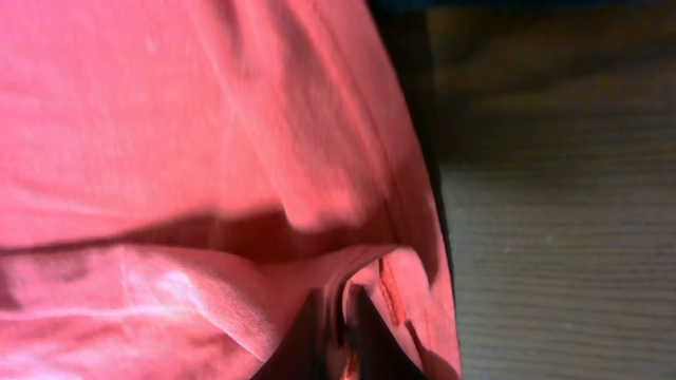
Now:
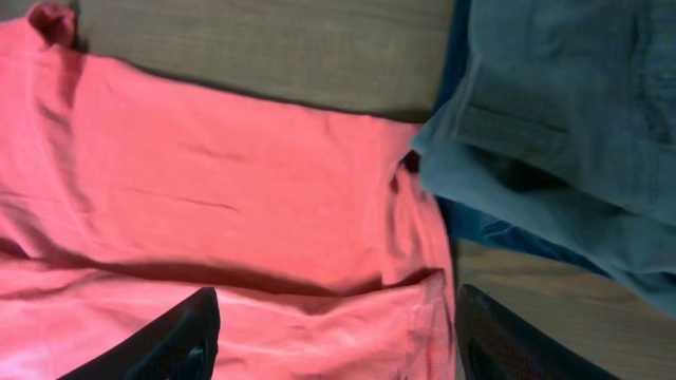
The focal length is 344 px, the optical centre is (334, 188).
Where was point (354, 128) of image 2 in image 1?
out of view
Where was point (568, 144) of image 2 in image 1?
out of view
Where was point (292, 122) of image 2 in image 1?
out of view
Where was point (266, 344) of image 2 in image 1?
[142, 299]
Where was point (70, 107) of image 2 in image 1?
out of view
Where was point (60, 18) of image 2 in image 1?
out of view
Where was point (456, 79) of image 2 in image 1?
out of view
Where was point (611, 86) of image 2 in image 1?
out of view
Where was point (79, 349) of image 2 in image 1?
out of view
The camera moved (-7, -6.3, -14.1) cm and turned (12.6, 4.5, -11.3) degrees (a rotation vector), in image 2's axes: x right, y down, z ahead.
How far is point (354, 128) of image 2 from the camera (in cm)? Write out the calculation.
Match in image 1: out of view, so can't triangulate
Estimated depth: about 28.9 cm
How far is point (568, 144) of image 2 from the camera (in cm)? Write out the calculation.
Match in image 1: out of view, so can't triangulate
Estimated depth: about 16.0 cm
